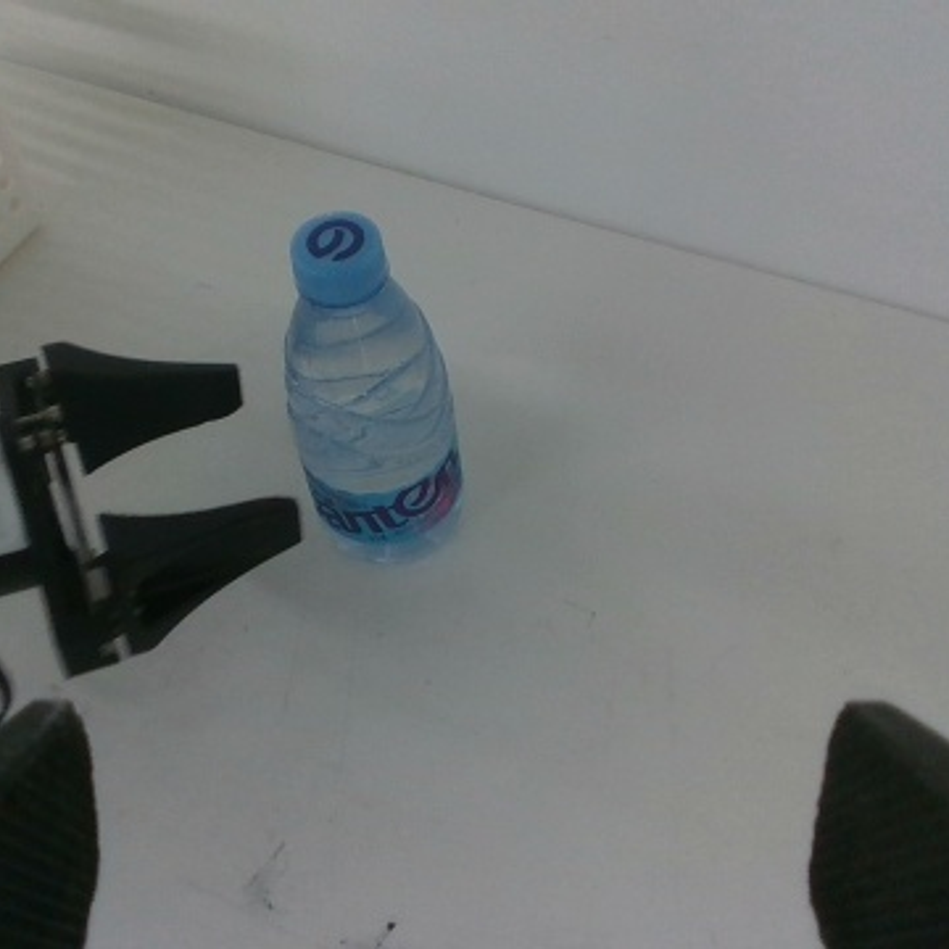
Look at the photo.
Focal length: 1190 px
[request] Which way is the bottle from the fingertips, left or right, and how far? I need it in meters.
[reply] 0.015 metres left
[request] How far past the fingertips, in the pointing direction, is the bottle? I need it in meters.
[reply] About 0.316 metres
